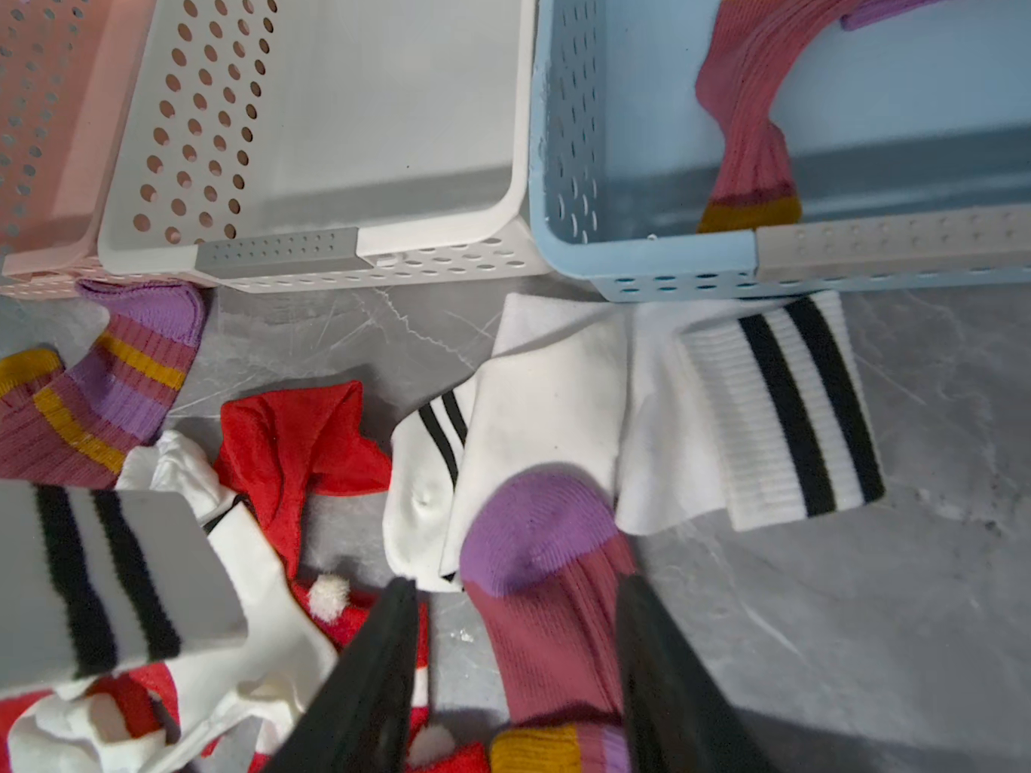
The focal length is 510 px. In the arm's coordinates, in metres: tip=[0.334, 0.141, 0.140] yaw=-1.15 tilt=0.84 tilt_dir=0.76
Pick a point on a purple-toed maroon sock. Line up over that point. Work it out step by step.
Purple-toed maroon sock: at (539, 540)
Spot straight below the gripper: (609, 545)
Error right in the picture ≈ -0.026 m
Error up in the picture ≈ 0.002 m
Picture right, in the arm's axes = (cos(yaw), sin(yaw)) = (cos(-1.15), sin(-1.15)) = (0.408, -0.913)
Picture up, in the arm's axes = (-sin(yaw), cos(yaw)) = (0.913, 0.408)
Move = error right · picture right + error up · picture up = -0.026 · (0.408, -0.913) + 0.002 · (0.913, 0.408) = (-0.009, 0.025) m
Target = tip + move = (0.334, 0.141) + (-0.009, 0.025) = (0.325, 0.166) m
Distance to move = √((-0.009)² + 0.025²) = 0.027 m
Lined up already (within 0.02 m)? 0.027 ≥ 0.02, so no
